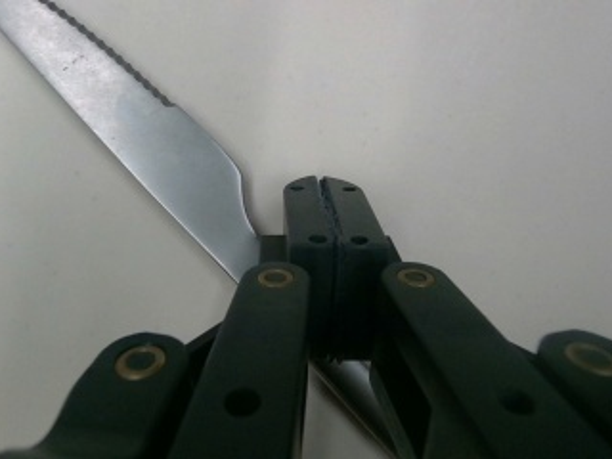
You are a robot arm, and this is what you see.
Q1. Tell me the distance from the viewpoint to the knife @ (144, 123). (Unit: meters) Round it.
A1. 0.11 m

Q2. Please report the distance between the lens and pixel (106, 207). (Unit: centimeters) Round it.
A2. 11 cm

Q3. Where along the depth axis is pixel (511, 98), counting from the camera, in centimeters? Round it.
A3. 12 cm

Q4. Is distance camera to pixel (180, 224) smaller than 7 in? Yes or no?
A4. yes

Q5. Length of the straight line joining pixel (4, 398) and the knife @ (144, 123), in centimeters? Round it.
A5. 8 cm

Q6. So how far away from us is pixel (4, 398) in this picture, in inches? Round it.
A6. 4 in

